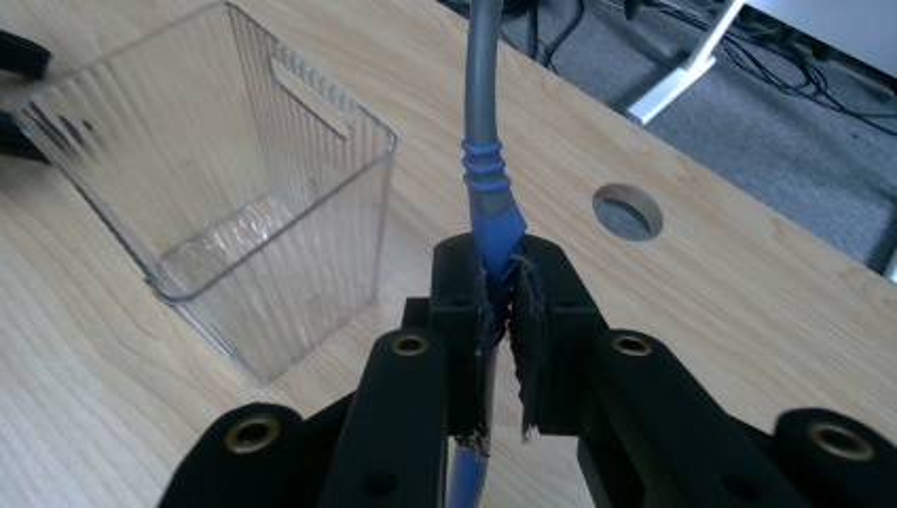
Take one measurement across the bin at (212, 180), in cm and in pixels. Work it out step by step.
True span ≈ 14.9 cm
Opposite edges: (135, 43), (357, 312)
Span in the image = sqrt((357 - 135)^2 + (312 - 43)^2) = 349 px
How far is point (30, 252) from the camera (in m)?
0.24
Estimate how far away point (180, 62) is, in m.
0.19
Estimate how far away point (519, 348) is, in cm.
9.2
